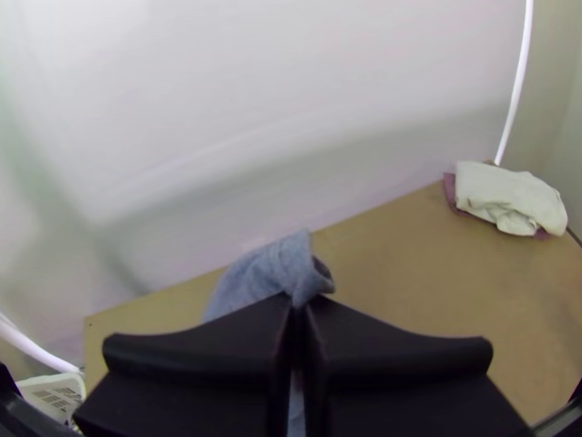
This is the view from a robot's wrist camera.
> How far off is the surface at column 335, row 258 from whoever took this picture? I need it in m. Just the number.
0.539
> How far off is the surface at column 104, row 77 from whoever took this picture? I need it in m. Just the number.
0.309
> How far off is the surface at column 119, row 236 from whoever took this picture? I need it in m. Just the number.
0.505
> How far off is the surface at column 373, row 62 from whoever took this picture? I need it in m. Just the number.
0.474
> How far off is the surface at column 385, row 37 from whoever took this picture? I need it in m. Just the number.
0.440
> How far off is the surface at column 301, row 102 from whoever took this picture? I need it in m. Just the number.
0.482
